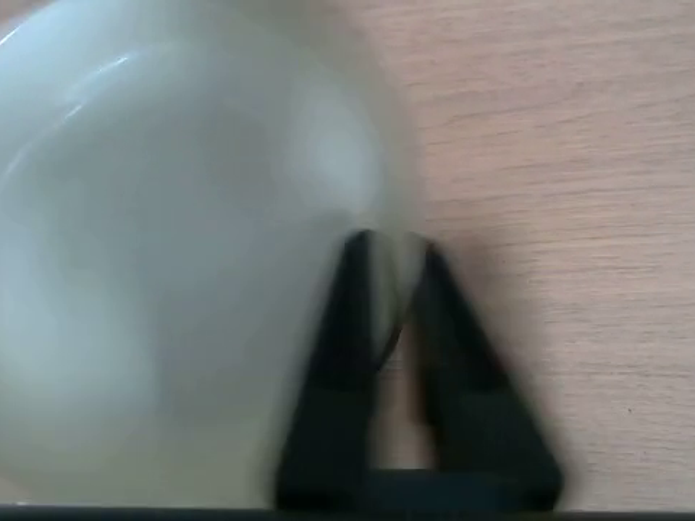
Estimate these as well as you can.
Estimate how far the spot at [427, 71] lies from the small bowl at pixel [139, 248] in the physical scene.
About 107 millimeters
From this vantage point, how far off is the small bowl at pixel [139, 248]?
About 147 millimeters
Give me the range from the camera to the spot at [427, 71].
About 154 millimeters
Could you tell me how far apart the spot at [491, 190] and the spot at [164, 308] really are?
About 103 millimeters
i need the depth for the spot at [604, 297]
About 126 millimeters
